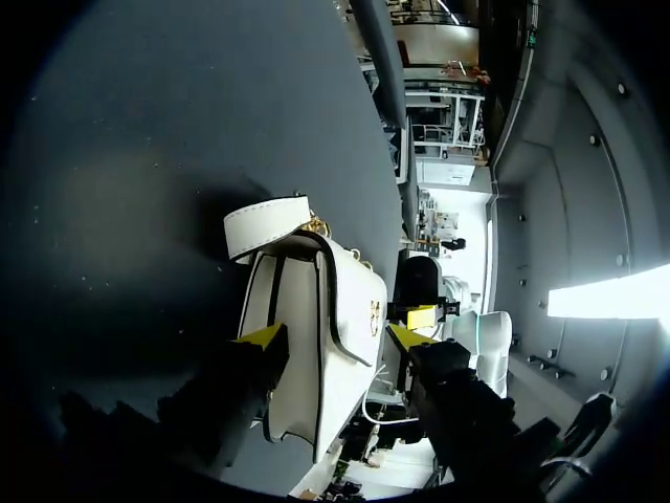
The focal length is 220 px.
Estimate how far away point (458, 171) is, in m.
3.840
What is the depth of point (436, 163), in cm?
376.7
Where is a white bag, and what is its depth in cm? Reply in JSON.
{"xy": [310, 285], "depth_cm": 11.2}
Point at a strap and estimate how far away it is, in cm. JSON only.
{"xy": [266, 222], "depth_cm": 9.0}
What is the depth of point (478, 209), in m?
4.962
